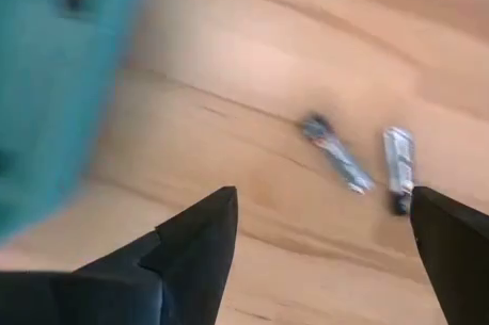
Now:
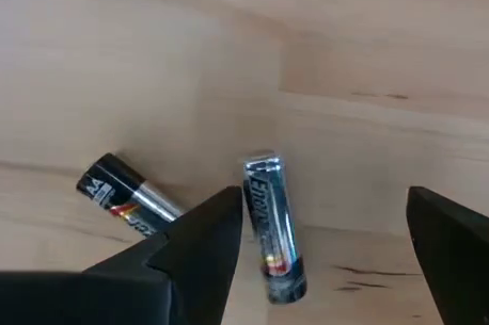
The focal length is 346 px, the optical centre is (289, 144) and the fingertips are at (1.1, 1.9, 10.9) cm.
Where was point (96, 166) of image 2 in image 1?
[311, 119]
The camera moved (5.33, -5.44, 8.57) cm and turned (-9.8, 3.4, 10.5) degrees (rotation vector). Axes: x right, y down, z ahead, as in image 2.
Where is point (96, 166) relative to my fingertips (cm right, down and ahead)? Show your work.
Match in image 1: (311, 119)
Lens distortion: small
Without the rotation = (311, 119) rotated by (9.8, -3.4, -10.5) degrees = (280, 57)
Shift in x = 280 - 96 = 184 px
Pixels from centre = 280 - 289 = -9 px
Depth = (focal length × move right - pixels from centre × move ahead) / shift = (346 × 5.33 - (-9) × 8.57) / 184 = (1844.18 - (-77.13)) / 184 = 1921.31 / 184 = 10.4 cm
Right of the camera = (x - centre x) × depth / focal length = (96 - 289) × 10.4 / 346 = -5.8 cm
Down from the camera = (y - centre y) × depth / focal length = (166 - 144) × 10.4 / 346 = 0.7 cm
Offset = (right, down, depth) - fingertips = (-5.8, 0.7, 10.4) - (1.1, 1.9, 10.9) = (-6.9, -1.2, -0.5) cm
Between the fingers? no
